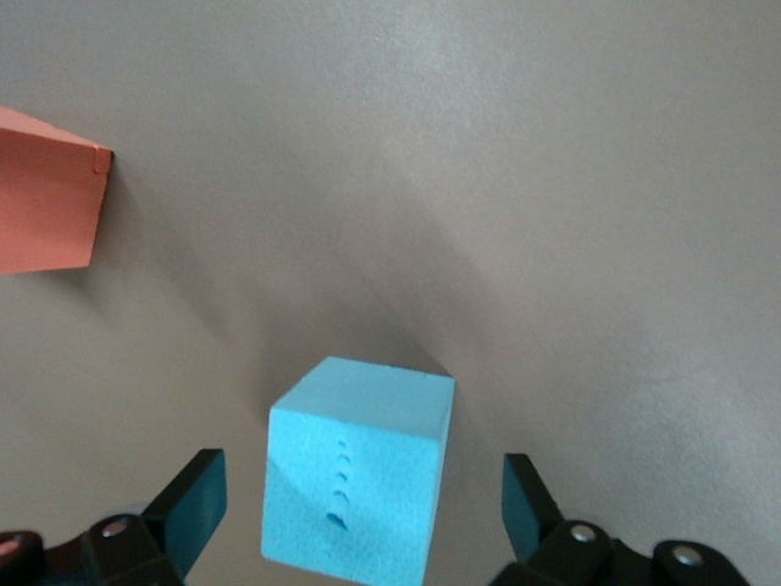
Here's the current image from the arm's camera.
[request] Panning which way, left or right, would bring the red block at <53, 170> through the centre of the view before it exits?
[reply] left
[request] Is the red block at <53, 170> farther from the left or right edge of the photo?
[reply] right
[request] Suppose the photo is turned upside down. Does the light blue block at <359, 432> end up nearer the top than the red block at <53, 170>?
[reply] yes
